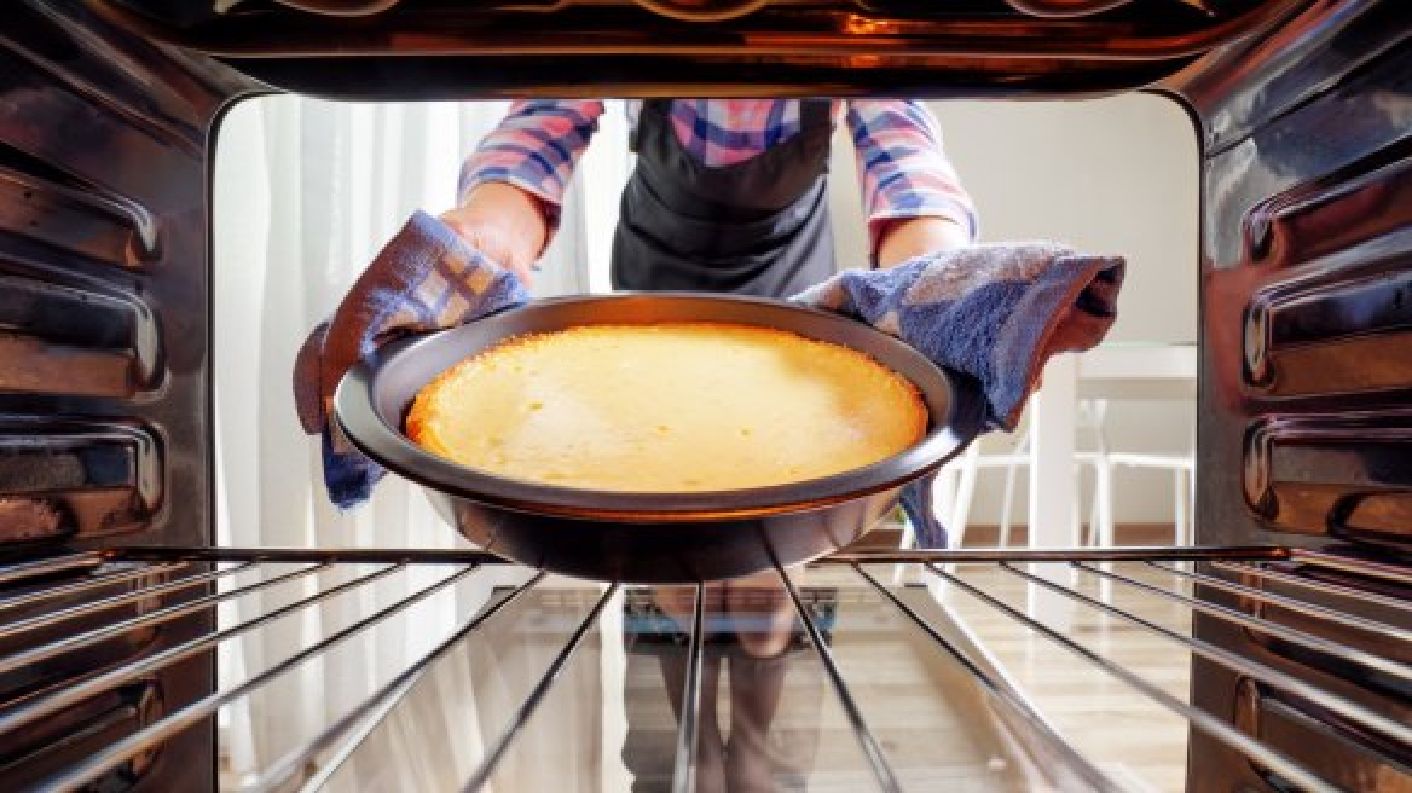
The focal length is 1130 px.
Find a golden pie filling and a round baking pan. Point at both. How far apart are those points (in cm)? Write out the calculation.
Golden pie filling: at (668, 409), depth ≈ 52.4 cm
Round baking pan: at (649, 516), depth ≈ 38.8 cm
Gap across the image ≈ 3.5 cm
Depth gap = 52.4 - 38.8 = 13.6 cm
Distance = √(gap across the image² + depth gap²) = √(3.5² + 13.6²) = 14.0 cm
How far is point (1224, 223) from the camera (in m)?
0.536
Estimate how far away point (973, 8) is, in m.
0.432
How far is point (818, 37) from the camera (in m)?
0.444
